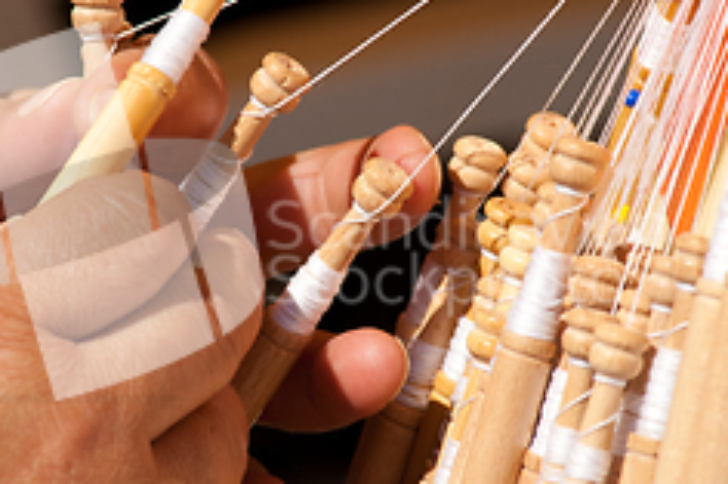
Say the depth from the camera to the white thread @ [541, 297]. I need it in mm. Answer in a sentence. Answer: I'd estimate 252 millimetres.
